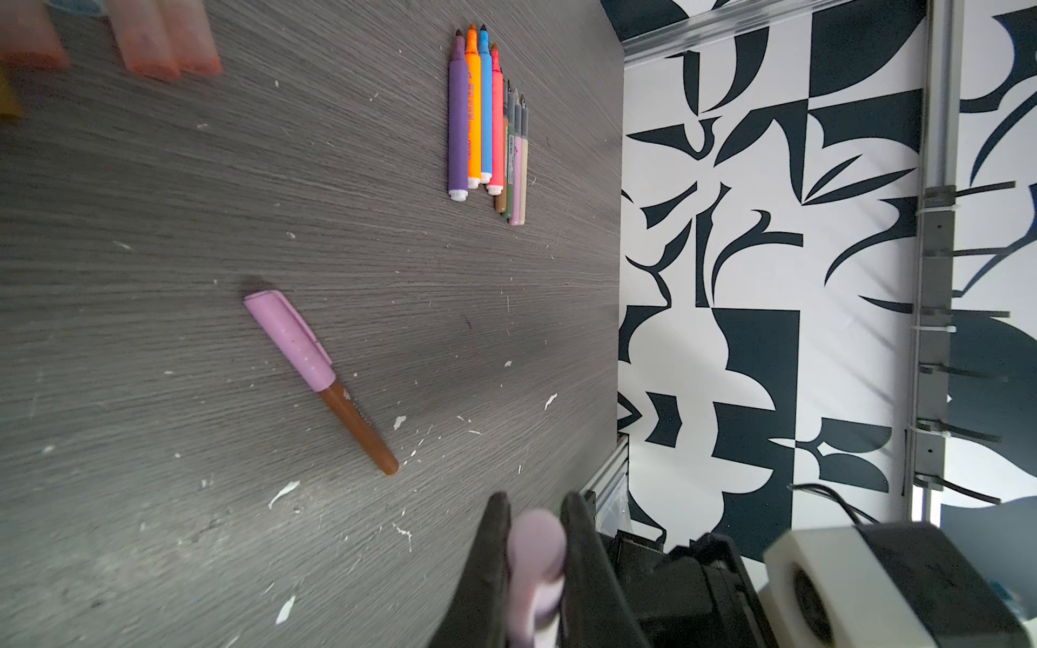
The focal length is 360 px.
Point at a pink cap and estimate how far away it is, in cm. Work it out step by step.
Location: (278, 318)
Endpoints: (257, 292), (331, 384)
Apparent size = sqrt((331 - 257)^2 + (384 - 292)^2) = 118 px
True size: about 5.7 cm
Distance from the camera = focal length * true size / apparent size = 360 * 5.7 / 118 = 17.4 cm
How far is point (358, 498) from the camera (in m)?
0.23
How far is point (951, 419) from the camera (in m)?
0.51
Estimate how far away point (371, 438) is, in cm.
22.5
